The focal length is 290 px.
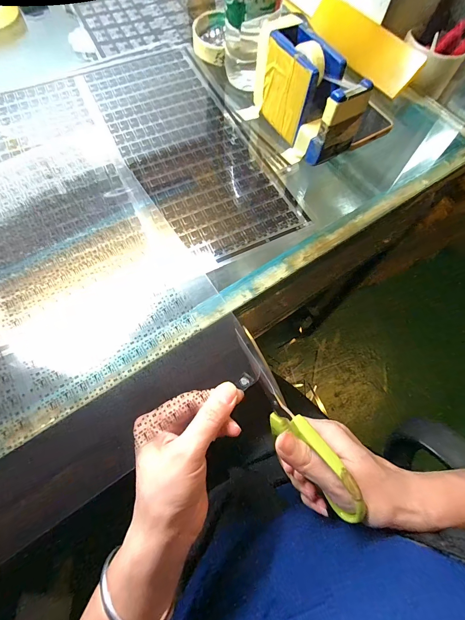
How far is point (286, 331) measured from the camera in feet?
3.532

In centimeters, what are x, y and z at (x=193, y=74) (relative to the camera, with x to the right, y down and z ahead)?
(-5.4, -32.2, 40.1)

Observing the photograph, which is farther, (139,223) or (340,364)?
(340,364)

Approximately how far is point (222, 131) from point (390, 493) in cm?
40.3

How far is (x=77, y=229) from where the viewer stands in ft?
0.961

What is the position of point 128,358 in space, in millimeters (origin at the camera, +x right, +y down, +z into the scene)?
(-87, 40, 244)

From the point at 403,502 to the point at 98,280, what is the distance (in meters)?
0.307

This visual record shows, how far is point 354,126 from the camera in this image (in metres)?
0.309

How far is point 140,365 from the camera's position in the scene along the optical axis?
24.1 cm

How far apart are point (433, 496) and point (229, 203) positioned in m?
0.313

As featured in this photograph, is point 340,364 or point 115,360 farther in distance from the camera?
point 340,364

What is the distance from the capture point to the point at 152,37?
433 millimetres

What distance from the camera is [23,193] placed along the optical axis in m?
0.308

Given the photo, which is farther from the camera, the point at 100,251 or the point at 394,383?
the point at 394,383

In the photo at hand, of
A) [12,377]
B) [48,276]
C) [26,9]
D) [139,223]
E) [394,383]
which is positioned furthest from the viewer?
[394,383]

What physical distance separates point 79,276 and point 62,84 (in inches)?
11.57

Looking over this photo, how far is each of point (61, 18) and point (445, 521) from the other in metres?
0.806

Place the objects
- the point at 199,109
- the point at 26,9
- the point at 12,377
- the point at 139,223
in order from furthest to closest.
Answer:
the point at 26,9 → the point at 199,109 → the point at 139,223 → the point at 12,377

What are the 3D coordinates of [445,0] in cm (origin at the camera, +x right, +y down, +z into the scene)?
(30.2, -43.9, 41.7)

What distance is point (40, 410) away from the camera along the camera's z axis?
0.748 ft

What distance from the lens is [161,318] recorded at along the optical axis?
259 mm

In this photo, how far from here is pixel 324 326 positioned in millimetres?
1097

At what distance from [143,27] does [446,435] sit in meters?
0.713
